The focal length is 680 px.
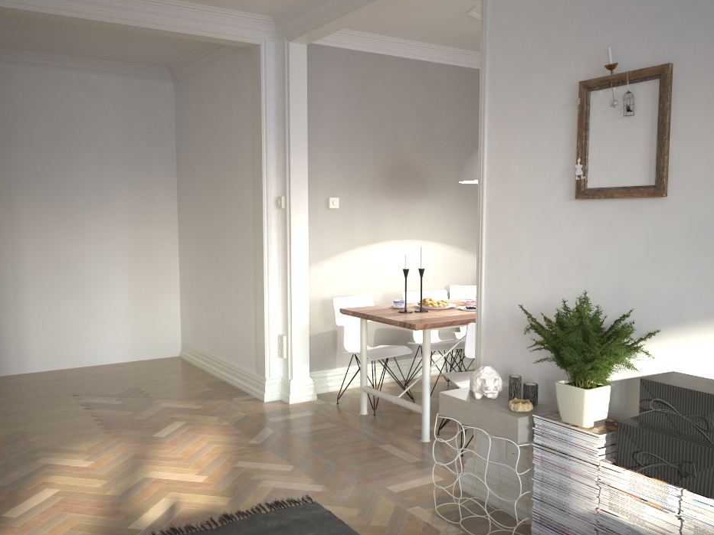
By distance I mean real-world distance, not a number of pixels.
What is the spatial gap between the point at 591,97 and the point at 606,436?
1.32m

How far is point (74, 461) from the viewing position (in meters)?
3.80

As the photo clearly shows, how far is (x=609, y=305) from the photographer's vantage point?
2687 millimetres

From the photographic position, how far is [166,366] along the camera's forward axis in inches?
247

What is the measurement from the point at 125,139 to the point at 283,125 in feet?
7.00

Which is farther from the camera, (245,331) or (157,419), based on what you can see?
(245,331)

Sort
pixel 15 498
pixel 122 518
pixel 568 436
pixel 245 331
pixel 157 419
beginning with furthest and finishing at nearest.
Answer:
pixel 245 331, pixel 157 419, pixel 15 498, pixel 122 518, pixel 568 436

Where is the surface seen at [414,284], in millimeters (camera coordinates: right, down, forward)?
(486, 144, 5790)

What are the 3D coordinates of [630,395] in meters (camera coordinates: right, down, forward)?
(1.05, 0.49, 2.62)

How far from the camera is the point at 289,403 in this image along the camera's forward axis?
16.3ft

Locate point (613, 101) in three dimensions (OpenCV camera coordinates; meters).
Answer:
(0.98, -0.64, 2.64)

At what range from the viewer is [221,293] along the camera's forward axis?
18.9 ft

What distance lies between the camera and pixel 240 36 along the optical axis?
4804 millimetres

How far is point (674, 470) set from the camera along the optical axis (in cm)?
220

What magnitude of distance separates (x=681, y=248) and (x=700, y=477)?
791 mm

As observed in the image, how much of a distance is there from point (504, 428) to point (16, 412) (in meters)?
3.64

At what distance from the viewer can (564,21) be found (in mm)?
2823

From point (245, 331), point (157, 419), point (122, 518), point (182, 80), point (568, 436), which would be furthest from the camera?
point (182, 80)

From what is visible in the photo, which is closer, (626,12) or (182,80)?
(626,12)

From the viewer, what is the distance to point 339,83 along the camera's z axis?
528 centimetres

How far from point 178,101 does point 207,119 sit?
795 mm

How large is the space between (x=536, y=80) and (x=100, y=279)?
468cm

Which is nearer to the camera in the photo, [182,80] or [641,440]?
[641,440]
